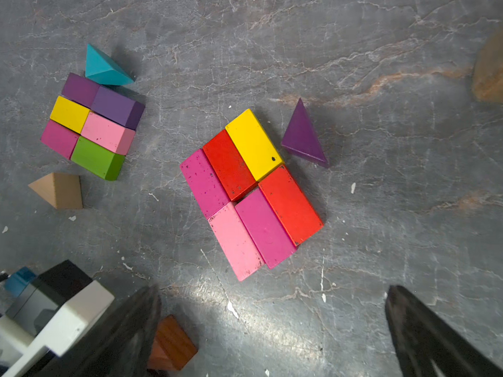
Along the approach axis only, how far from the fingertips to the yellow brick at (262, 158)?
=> roughly 13.7 centimeters
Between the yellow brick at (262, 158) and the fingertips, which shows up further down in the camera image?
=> the fingertips
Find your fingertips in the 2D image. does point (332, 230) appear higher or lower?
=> higher
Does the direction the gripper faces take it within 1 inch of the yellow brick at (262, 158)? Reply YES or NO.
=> YES
